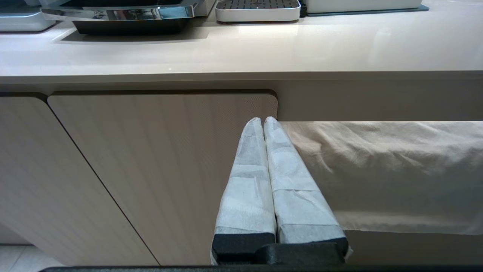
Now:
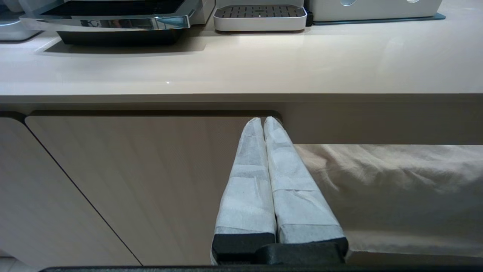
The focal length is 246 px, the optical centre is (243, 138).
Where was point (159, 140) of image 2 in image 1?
[167, 118]
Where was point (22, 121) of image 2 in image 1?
[45, 100]
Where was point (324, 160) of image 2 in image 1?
[319, 144]
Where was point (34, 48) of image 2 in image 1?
[52, 38]
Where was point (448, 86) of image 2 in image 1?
[423, 65]
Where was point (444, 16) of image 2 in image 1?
[428, 8]
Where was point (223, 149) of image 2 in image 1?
[225, 125]
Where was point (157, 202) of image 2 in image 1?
[164, 180]
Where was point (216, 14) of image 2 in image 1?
[218, 6]
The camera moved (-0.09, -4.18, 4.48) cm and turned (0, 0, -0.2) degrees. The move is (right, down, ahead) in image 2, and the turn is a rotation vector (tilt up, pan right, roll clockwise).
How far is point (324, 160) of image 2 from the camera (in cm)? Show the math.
Match in image 1: (319, 144)
Lens distortion: small
Corrected for the turn = (319, 144) rotated by (0, 0, 0.2) degrees = (319, 144)
Parallax in y = 144 - 160 = -16 px
Pixels from centre = 144 - 138 = 6 px
Depth = (focal length · move down - pixels from centre · move ahead) / parallax = (246 · (-4.18) - 6 · 4.48) / (-16) = (-1028.28 - 26.88) / (-16) = -1055.16 / (-16) = 65.9 cm
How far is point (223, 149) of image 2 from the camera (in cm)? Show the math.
Match in image 1: (225, 125)
Lens distortion: small
Corrected for the turn = (225, 125) rotated by (0, 0, 0.2) degrees = (225, 125)
Parallax in y = 125 - 149 = -24 px
Pixels from centre = 125 - 138 = -13 px
Depth = (focal length · move down - pixels from centre · move ahead) / parallax = (246 · (-4.18) - (-13) · 4.48) / (-24) = (-1028.28 - (-58.24)) / (-24) = -970.04 / (-24) = 40.4 cm
